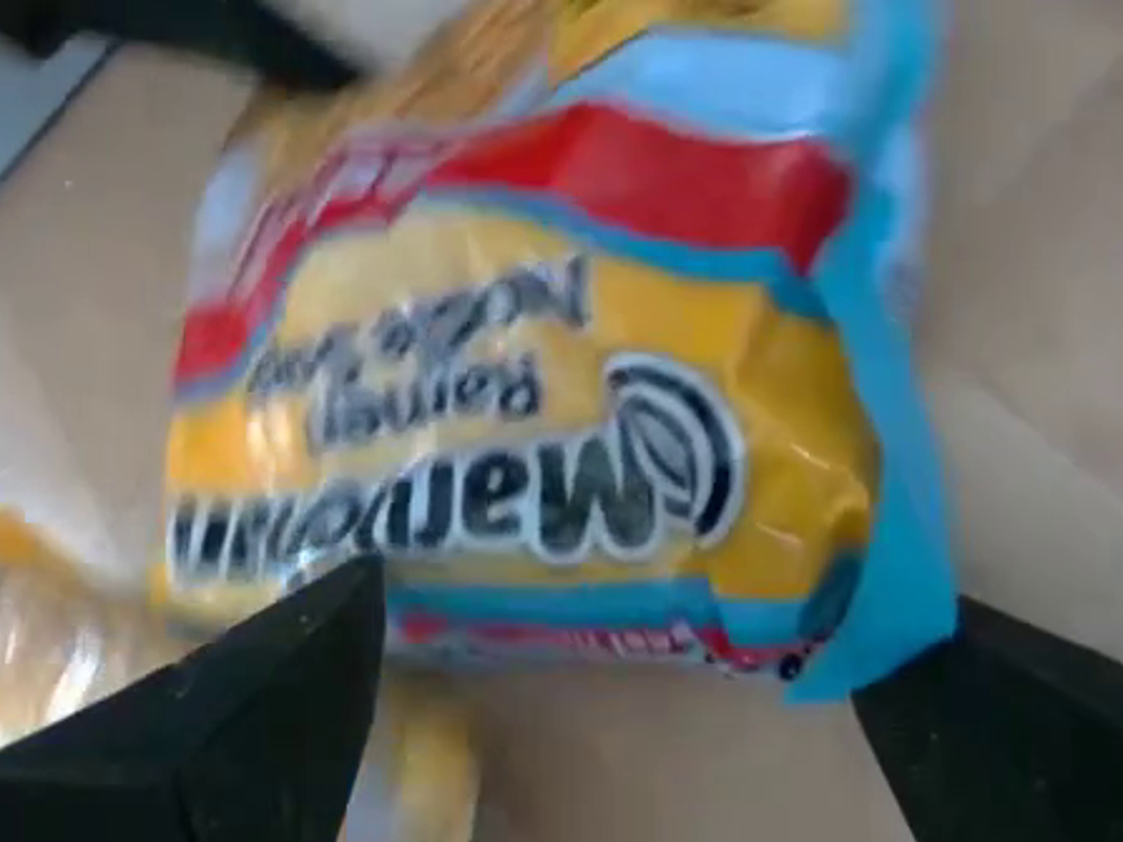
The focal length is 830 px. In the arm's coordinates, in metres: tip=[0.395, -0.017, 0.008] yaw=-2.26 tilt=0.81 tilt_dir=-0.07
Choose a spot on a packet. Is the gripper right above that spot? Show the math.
Packet: at (526, 431)
Going straight down, the gripper lands at: (629, 593)
Offset right in the image ≈ -0.001 m
Offset up in the image ≈ 0.015 m
Image right, in the arm's axes = (cos(yaw), sin(yaw)) = (cos(-2.26), sin(-2.26)) = (-0.636, -0.772)
Image up, in the arm's axes = (-sin(yaw), cos(yaw)) = (0.772, -0.636)
Move = offset right * image right + offset up * image up = -0.001 * (-0.636, -0.772) + 0.015 * (0.772, -0.636) = (0.012, -0.009) m
Target = tip + move = (0.395, -0.017) + (0.012, -0.009) = (0.407, -0.026) m
Distance to move = sqrt(0.012^2 + (-0.009)^2) = 0.015 m
Lined up (within 0.02 m)? 0.015 < 0.02, so yes
